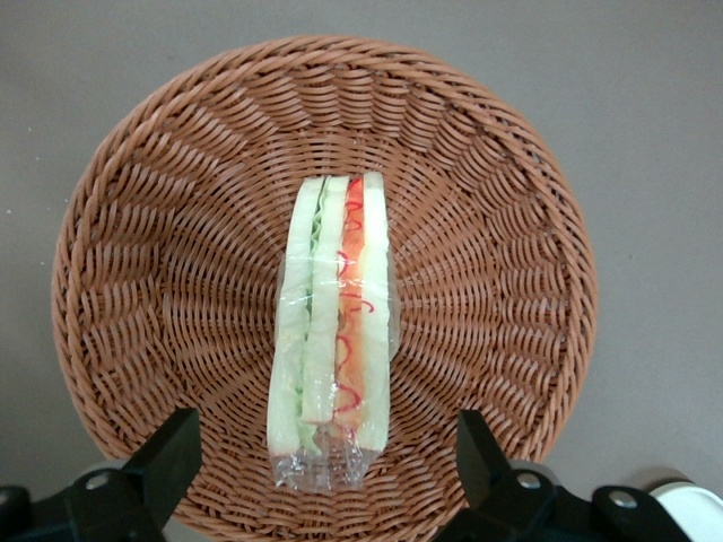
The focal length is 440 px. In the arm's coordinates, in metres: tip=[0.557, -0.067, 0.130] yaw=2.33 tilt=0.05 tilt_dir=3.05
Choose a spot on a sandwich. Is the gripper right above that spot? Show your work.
Sandwich: pixel (334, 321)
Spot straight below the gripper: (332, 409)
Gap right in the picture ≈ 0.001 m
Gap up in the picture ≈ 0.028 m
Picture right, in the arm's axes = (cos(yaw), sin(yaw)) = (cos(2.33), sin(2.33)) = (-0.688, 0.725)
Picture up, in the arm's axes = (-sin(yaw), cos(yaw)) = (-0.725, -0.688)
Move = gap right * picture right + gap up * picture up = 0.001 * (-0.688, 0.725) + 0.028 * (-0.725, -0.688) = (-0.021, -0.019) m
Goal = tip + move = (0.557, -0.067) + (-0.021, -0.019) = (0.536, -0.086) m
Length of the move = sqrt((-0.021)^2 + (-0.019)^2) = 0.028 m
Lined up (within 0.02 m)? 0.028 >= 0.02, so no
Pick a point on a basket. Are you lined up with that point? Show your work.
Basket: pixel (158, 247)
Spot straight below the gripper: (332, 409)
Gap right in the picture ≈ -0.109 m
Gap up in the picture ≈ 0.057 m
Picture right, in the arm's axes = (cos(yaw), sin(yaw)) = (cos(2.33), sin(2.33)) = (-0.688, 0.725)
Picture up, in the arm's axes = (-sin(yaw), cos(yaw)) = (-0.725, -0.688)
Move = gap right * picture right + gap up * picture up = -0.109 * (-0.688, 0.725) + 0.057 * (-0.725, -0.688) = (0.034, -0.118) m
Goal = tip + move = (0.557, -0.067) + (0.034, -0.118) = (0.591, -0.185) m
Length of the move = sqrt(0.034^2 + (-0.118)^2) = 0.123 m
Lined up (within 0.02 m)? 0.123 >= 0.02, so no
